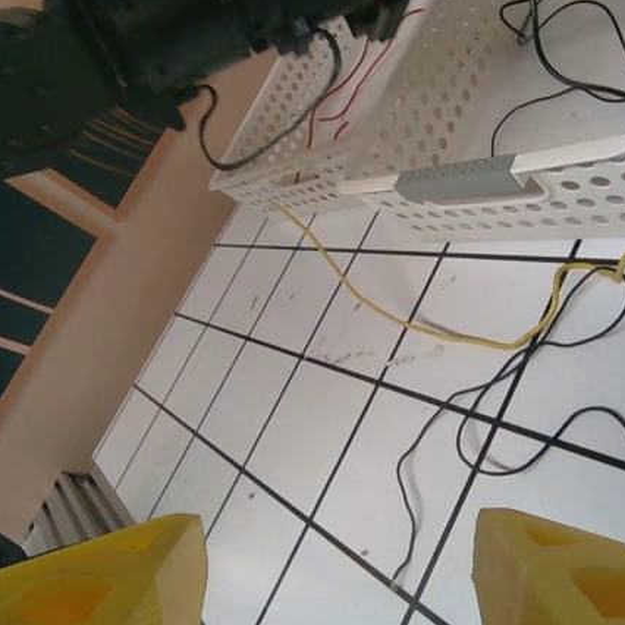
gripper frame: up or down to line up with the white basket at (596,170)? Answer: It's up.
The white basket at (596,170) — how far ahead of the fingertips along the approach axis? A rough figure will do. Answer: Close to 19 cm.
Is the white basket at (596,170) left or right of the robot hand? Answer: The white basket at (596,170)? right.
